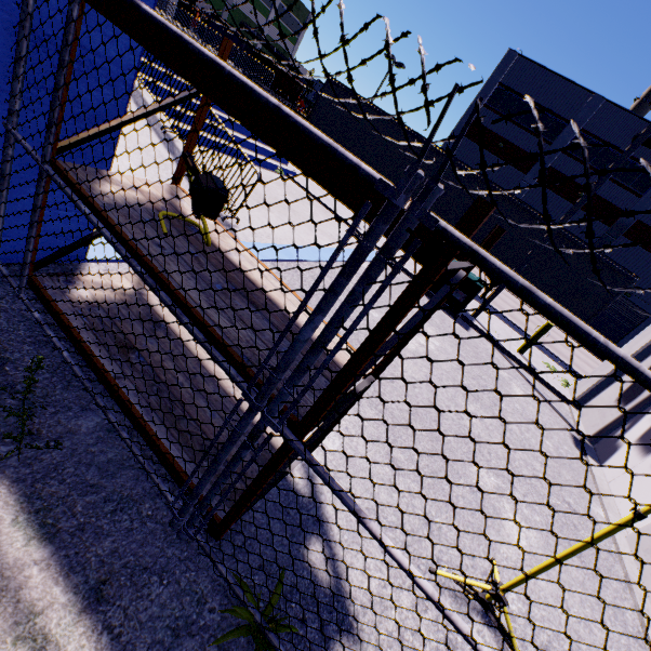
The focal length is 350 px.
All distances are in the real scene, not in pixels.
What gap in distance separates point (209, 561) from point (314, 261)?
5.69 meters

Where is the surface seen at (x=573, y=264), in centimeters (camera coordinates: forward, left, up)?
(1285, -922, 227)

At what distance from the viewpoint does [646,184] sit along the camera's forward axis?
27.1m

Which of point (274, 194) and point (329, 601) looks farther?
point (274, 194)

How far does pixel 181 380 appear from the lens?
2.76m

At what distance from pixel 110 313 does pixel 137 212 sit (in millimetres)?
971

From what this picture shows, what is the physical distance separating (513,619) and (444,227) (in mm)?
3464

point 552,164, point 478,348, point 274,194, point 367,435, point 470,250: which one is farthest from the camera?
point 552,164

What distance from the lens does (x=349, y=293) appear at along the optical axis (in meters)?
1.23

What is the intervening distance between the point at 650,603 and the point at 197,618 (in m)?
5.27

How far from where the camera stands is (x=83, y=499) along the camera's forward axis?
6.20 ft

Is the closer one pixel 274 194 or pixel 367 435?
pixel 367 435

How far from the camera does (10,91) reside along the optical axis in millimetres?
2137

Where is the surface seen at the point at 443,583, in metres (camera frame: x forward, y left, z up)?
(2.75, -0.94, -2.05)

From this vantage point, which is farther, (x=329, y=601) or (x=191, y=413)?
(x=191, y=413)

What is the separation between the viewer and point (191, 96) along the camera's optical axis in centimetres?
274

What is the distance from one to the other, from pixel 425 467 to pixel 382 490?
842 mm

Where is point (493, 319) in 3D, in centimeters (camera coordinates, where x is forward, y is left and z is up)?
(1245, -605, 21)

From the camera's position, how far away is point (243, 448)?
1.61 metres

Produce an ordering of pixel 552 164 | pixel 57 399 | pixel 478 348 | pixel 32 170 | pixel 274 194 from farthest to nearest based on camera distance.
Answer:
pixel 552 164 > pixel 274 194 > pixel 478 348 > pixel 32 170 > pixel 57 399

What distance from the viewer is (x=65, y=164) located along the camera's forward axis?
7.77 ft

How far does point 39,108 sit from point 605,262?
51.3ft

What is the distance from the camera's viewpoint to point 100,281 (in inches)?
122
